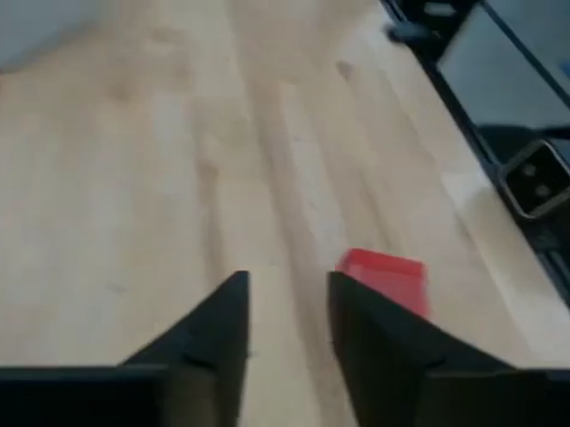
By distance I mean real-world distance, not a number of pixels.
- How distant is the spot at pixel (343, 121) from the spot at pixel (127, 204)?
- 19.0 cm
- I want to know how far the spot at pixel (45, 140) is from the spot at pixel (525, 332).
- 34.1 cm
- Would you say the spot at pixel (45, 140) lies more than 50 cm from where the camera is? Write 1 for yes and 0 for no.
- 0
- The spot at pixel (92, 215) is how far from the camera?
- 22.7 cm
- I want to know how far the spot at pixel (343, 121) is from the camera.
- 33.1 cm
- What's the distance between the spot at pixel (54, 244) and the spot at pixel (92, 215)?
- 2.8 cm
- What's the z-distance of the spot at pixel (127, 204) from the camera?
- 23.8 cm
